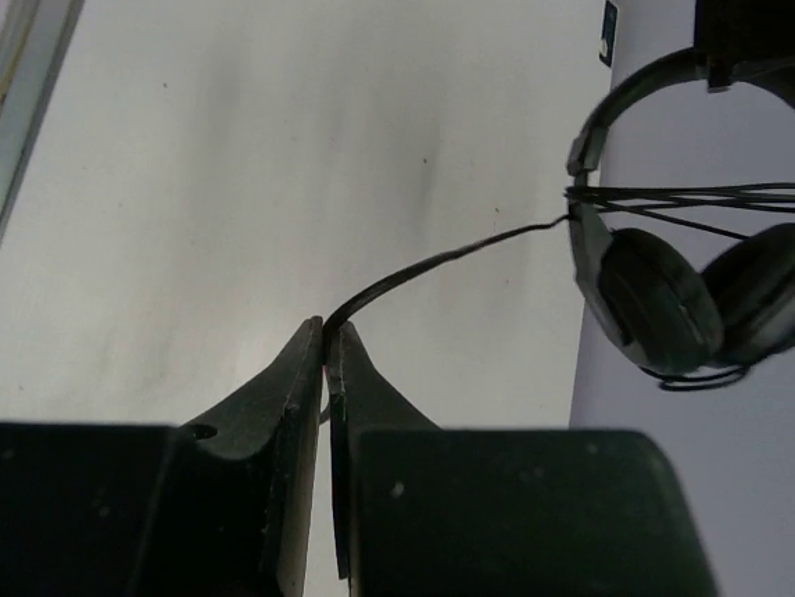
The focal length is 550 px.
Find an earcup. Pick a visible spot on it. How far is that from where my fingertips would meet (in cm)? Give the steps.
Where the fingertips would meet: at (328, 332), depth ≈ 14.9 cm
Earcup: at (661, 301), depth ≈ 29.4 cm
Forward = object depth - fingertip depth = 29.4 - 14.9 = 14.5 cm
Right of the fingertips ≈ 17.5 cm
Down from the fingertips ≈ 0.0 cm
Straight-line distance = √(forward² + right² + down²) = √(14.5² + 17.5² + 0.0²) = 22.7 cm
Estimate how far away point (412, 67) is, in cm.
61.7
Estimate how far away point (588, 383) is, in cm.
75.3
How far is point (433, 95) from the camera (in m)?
0.633
